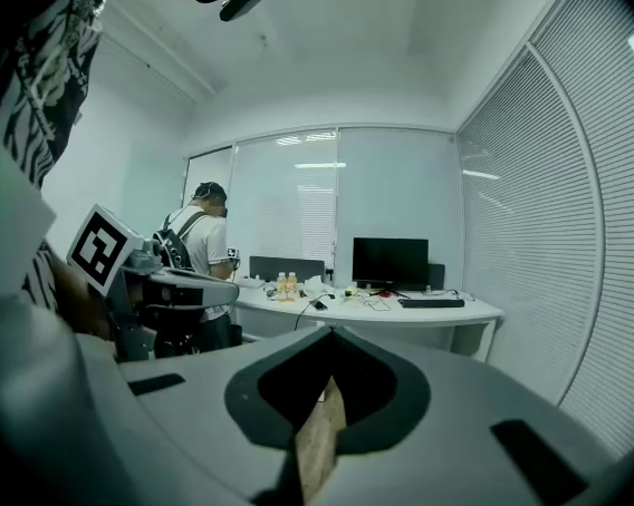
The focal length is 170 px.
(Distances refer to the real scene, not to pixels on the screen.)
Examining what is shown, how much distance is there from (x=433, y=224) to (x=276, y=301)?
1.38 meters

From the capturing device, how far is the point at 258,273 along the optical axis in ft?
5.90

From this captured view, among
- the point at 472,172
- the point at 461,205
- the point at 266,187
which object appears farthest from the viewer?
the point at 266,187

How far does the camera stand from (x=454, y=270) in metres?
1.16

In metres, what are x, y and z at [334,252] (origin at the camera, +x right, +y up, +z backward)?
(0.166, 0.005, -1.610)

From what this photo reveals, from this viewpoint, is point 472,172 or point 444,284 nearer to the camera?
point 472,172

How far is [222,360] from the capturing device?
63 mm

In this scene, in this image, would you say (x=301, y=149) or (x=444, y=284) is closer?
(x=444, y=284)

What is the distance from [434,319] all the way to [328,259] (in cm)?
105.2

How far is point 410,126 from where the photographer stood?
1166mm

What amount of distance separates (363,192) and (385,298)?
935 mm

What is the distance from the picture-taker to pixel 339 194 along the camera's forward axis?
1.53 metres

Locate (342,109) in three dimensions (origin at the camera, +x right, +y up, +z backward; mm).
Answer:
(235, 1485, -1406)

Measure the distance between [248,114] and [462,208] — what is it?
277.0 cm

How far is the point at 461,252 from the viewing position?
1124 mm

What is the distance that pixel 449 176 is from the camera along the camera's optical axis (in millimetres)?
1100

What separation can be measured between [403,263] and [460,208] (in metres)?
0.70

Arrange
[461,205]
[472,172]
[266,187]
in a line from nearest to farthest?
1. [472,172]
2. [461,205]
3. [266,187]

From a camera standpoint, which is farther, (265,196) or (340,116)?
(265,196)

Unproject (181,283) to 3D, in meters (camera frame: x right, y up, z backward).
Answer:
(-0.148, -0.034, -0.158)

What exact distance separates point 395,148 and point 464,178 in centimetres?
66.1

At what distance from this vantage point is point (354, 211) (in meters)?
1.49

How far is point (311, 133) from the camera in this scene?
159.4cm
